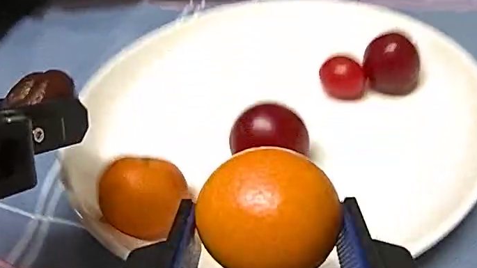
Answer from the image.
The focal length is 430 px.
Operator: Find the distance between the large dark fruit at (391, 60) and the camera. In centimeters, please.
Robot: It's roughly 26.2 centimeters from the lens.
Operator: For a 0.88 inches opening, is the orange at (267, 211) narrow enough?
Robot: No
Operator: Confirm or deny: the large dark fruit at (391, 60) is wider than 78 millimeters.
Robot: No
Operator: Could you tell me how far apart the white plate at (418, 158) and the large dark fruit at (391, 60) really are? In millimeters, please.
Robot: Somewhere around 67 millimeters.
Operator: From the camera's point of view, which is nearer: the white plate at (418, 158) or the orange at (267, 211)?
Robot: The orange is nearer.
